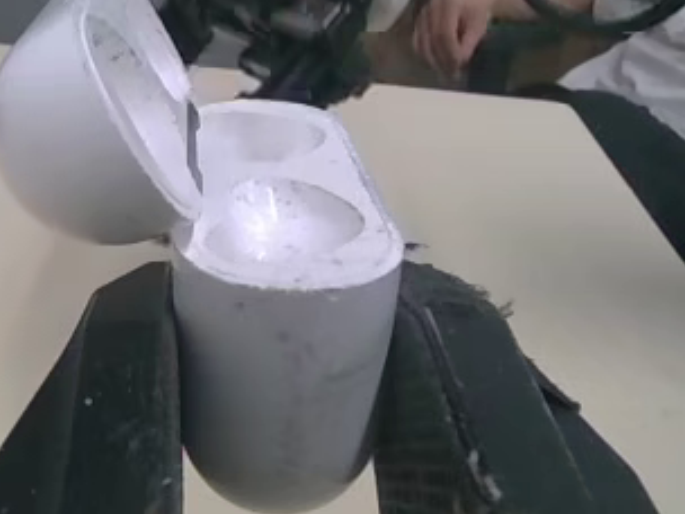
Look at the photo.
Estimate the camera's range to pixel column 352, row 377. Report lengths in centimetres. Return JSON.
Answer:
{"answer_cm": 7.8}
From the camera, how far is pixel column 314, row 253 (centimetres)? Return JSON.
Answer:
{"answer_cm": 7.7}
need distance pixel column 399, row 418 to pixel column 120, row 1
Report lengths in centimetres. Return JSON.
Answer:
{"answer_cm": 5.3}
